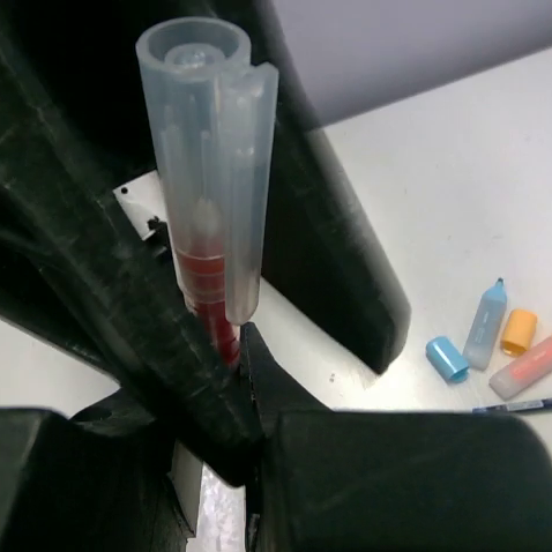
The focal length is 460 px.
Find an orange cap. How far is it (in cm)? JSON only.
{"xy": [519, 333], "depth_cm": 42.8}
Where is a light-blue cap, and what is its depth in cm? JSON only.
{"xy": [446, 358], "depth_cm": 43.4}
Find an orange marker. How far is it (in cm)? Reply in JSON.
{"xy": [538, 362], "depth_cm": 41.3}
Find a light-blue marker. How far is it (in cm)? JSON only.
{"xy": [487, 321], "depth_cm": 44.7}
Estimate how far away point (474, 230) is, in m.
0.52
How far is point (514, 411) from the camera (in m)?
0.41
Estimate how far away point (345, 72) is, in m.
0.68
